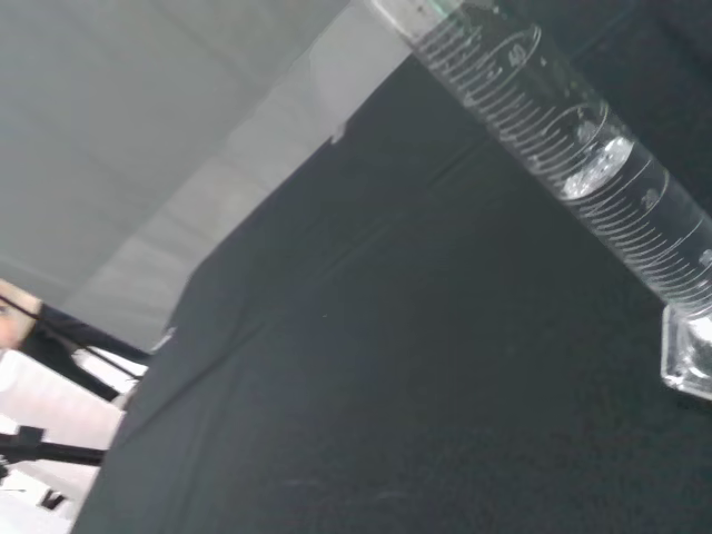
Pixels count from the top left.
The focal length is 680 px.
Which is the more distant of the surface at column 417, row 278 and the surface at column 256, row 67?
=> surface at column 256, row 67
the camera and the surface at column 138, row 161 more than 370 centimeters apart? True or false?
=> false
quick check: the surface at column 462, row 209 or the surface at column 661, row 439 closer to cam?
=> surface at column 661, row 439
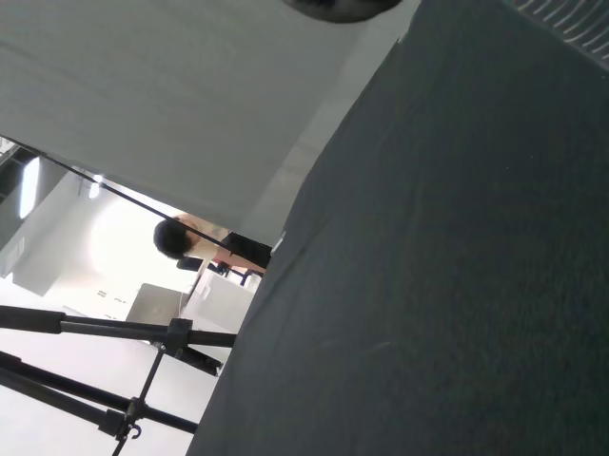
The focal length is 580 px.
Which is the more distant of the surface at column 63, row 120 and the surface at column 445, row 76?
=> surface at column 63, row 120
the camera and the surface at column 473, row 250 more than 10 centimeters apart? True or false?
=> true
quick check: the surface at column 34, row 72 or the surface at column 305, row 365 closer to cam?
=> surface at column 305, row 365
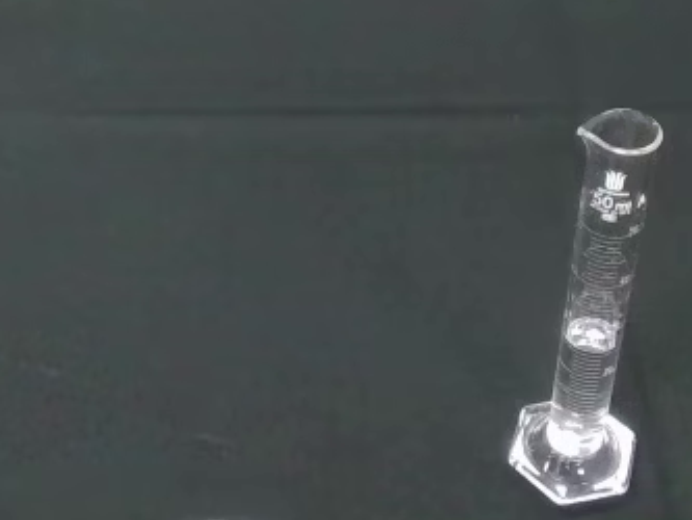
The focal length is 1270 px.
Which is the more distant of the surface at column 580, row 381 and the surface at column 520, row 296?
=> surface at column 520, row 296
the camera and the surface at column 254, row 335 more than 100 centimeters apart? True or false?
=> false
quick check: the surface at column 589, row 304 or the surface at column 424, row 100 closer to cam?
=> surface at column 589, row 304
